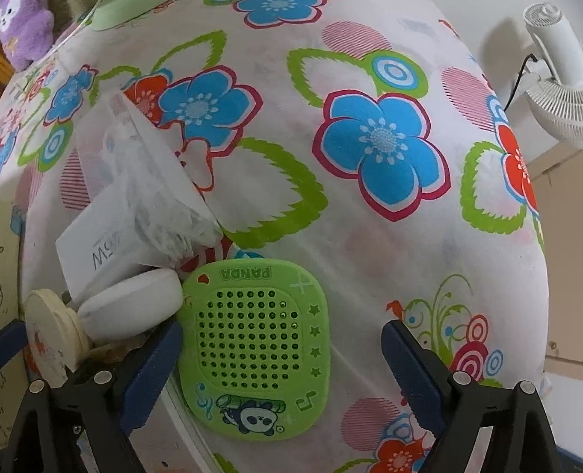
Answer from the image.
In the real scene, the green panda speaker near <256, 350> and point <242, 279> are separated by 33 millimetres, point to point.
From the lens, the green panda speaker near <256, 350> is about 109 millimetres away.
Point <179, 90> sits 150 millimetres from the camera.
